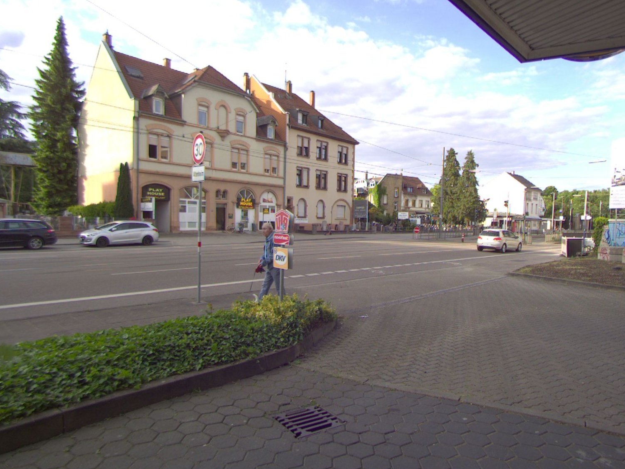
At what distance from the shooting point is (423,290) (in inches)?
408

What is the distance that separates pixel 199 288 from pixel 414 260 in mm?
10671

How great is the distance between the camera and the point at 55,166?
137 ft

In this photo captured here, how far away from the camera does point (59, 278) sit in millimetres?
11192

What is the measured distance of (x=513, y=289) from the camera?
10057 millimetres

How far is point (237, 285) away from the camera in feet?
36.4

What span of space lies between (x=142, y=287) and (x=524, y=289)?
953 centimetres

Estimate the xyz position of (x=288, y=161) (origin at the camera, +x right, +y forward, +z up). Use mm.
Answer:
(-2570, 45447, 7637)

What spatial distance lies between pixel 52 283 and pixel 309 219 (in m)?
38.2

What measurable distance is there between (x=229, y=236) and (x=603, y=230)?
25.1 m

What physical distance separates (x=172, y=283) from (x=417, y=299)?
6353 mm

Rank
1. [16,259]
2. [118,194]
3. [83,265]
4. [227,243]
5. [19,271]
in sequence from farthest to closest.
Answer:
[118,194] → [227,243] → [16,259] → [83,265] → [19,271]

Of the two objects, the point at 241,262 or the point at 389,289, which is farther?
the point at 241,262

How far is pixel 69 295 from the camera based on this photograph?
366 inches

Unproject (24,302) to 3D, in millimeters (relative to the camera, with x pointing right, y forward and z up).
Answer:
(-5732, 8546, -1296)

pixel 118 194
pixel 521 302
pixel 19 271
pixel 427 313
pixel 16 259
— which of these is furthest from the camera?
pixel 118 194

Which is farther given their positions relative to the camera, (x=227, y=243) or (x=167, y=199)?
(x=167, y=199)

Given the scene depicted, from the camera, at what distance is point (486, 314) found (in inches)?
290

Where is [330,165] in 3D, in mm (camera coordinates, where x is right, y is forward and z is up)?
(2297, 50516, 8132)

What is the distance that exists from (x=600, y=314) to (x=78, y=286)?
36.9 feet

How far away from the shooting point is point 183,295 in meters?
9.75

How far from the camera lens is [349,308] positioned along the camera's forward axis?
818cm

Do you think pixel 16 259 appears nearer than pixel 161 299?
No
